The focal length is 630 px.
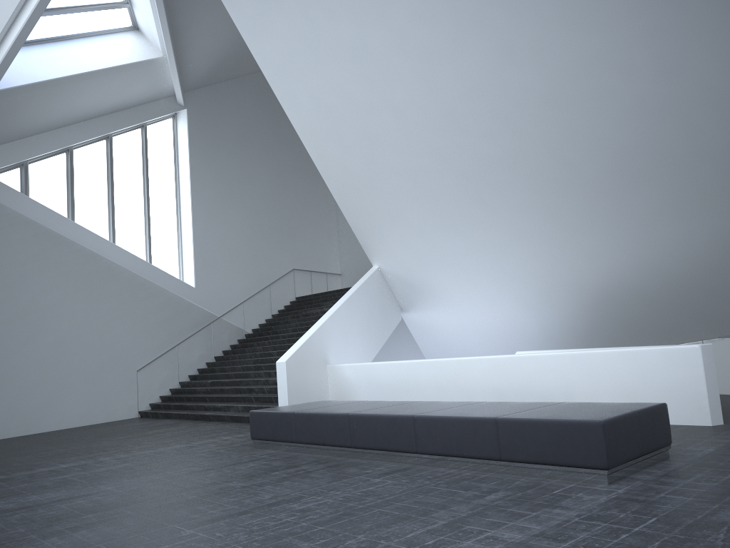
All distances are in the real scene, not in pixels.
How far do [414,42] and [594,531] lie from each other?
8335mm

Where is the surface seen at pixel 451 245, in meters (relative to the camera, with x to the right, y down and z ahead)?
(2.05, -0.68, 14.99)

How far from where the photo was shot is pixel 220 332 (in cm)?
2060

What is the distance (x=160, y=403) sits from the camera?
17.4m

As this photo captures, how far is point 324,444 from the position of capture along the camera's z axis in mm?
8484

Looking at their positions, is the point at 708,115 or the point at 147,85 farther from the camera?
the point at 147,85

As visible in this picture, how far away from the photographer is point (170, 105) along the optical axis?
20.0 metres

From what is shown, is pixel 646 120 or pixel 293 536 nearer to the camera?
pixel 293 536

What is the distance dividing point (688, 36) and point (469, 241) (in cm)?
712

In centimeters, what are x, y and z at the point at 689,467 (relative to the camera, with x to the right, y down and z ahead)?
(314, 187, 611)

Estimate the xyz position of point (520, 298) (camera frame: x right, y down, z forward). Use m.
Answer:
(3.74, 0.59, 15.18)

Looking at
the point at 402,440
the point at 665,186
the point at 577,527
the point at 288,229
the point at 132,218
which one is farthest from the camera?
the point at 288,229

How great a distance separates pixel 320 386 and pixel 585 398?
6086 millimetres

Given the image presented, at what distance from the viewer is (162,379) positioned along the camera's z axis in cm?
1833

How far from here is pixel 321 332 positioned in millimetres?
14311

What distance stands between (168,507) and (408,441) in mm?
2738

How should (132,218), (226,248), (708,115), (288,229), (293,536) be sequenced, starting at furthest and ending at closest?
(288,229), (226,248), (132,218), (708,115), (293,536)

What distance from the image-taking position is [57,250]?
15980 mm

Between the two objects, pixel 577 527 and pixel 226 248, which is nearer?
pixel 577 527

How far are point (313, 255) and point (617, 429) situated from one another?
20.4m

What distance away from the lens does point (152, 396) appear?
1793 cm

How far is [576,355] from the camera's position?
994 centimetres

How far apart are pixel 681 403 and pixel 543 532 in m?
5.34
